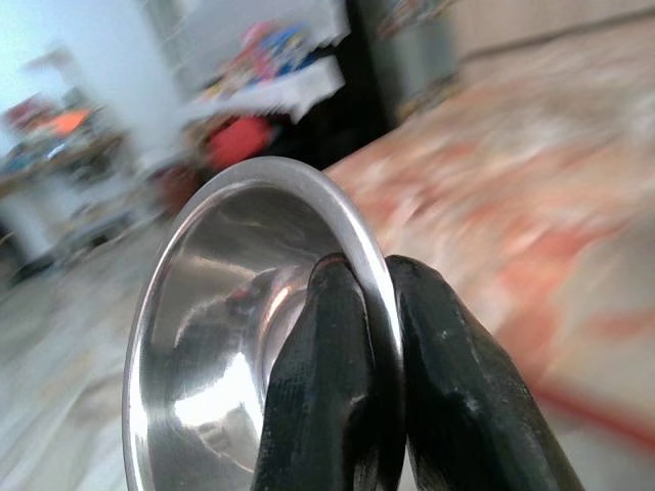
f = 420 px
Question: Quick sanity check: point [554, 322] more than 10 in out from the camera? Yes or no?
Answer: no

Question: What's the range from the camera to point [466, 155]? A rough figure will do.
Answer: 42 cm

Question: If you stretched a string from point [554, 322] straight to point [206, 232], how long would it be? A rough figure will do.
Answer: 17 cm

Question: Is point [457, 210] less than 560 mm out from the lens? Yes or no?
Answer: yes

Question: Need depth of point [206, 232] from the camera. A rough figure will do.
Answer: 14 cm

